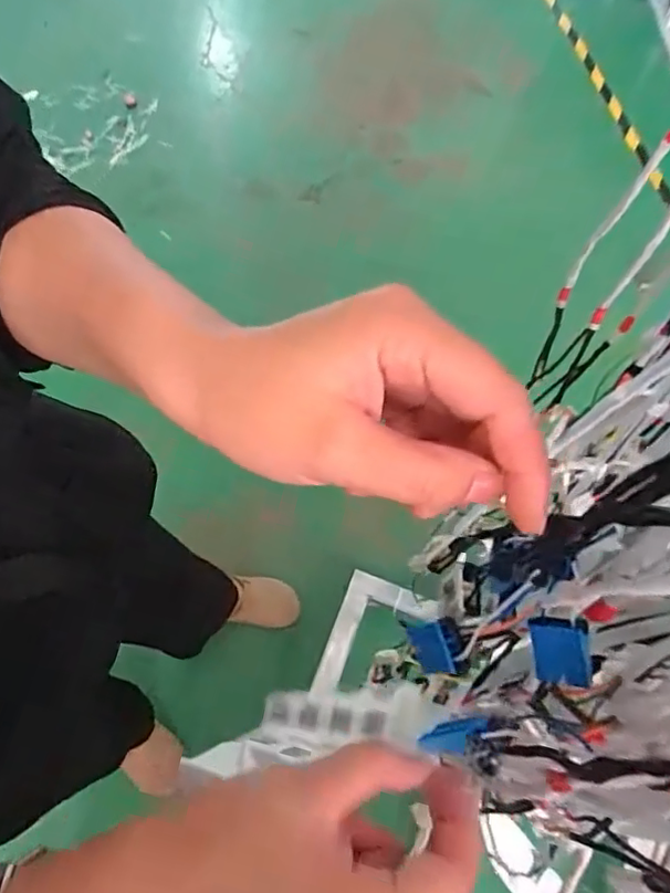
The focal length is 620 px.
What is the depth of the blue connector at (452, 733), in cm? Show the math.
Edge pixels: (418, 740), (486, 730)
Real size: about 2.8 cm
Size in pixels = sqrt((486 - 418)^2 + (740 - 730)^2) = 69 px
Depth = focal length * real size / size in pixels = 620 * 2.8 / 69 = 25.2 cm
